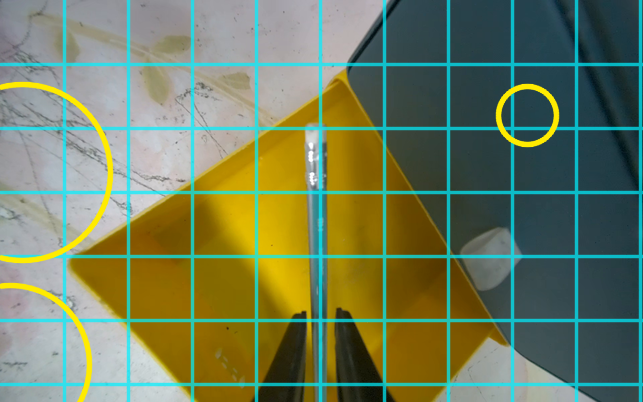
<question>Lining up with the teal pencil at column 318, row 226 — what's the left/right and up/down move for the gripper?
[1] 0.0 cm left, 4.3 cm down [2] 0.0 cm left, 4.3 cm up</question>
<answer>[2]</answer>
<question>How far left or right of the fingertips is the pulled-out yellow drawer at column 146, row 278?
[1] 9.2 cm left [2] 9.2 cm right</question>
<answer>[1]</answer>
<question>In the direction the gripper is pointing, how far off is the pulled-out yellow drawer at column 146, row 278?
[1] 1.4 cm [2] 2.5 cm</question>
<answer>[2]</answer>
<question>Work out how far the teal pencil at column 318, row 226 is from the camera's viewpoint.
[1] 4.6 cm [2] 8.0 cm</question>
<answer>[2]</answer>
